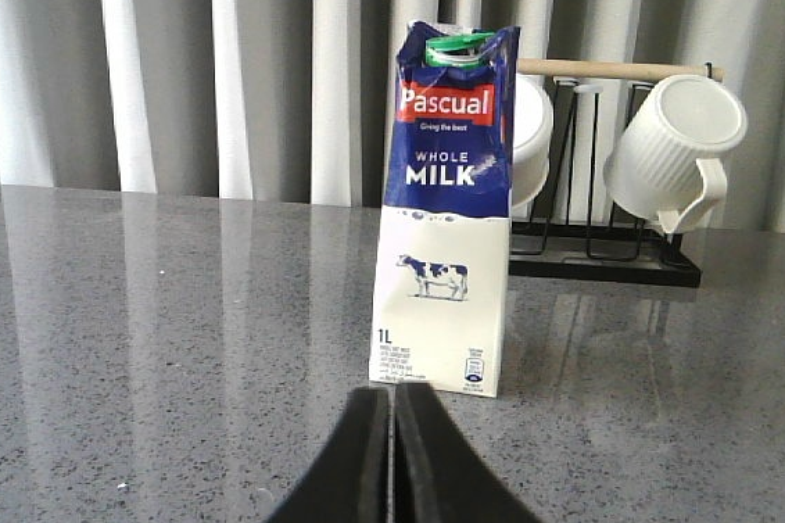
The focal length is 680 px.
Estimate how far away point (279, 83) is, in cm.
76.2
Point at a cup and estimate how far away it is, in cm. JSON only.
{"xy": [663, 172], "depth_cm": 53.0}
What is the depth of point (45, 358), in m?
0.41
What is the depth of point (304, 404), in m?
0.37
